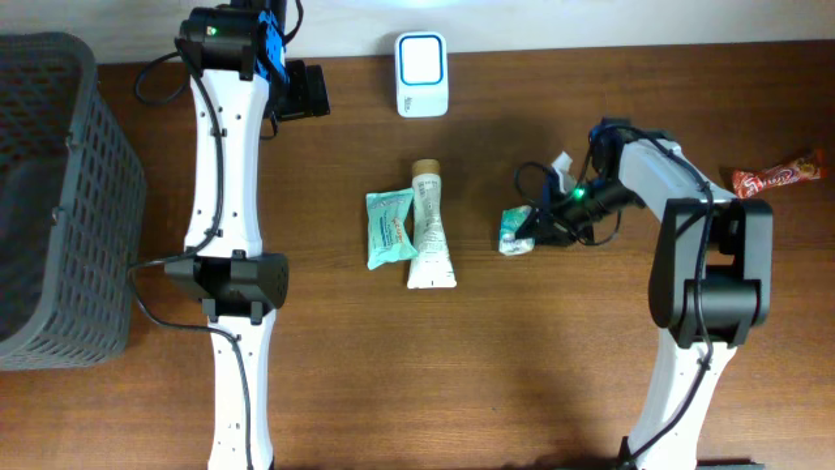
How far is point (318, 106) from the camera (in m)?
0.764
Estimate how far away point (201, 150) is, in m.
0.569
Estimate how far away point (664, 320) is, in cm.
56.9
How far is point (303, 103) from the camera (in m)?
0.742
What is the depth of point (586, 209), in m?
0.837
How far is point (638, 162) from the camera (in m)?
0.695
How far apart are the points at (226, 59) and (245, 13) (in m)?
0.048
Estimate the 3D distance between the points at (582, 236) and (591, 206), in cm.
6.0
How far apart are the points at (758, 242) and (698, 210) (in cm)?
6.2
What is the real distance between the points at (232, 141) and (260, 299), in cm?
16.5
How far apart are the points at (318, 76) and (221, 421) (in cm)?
43.7
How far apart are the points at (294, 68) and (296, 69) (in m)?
0.004
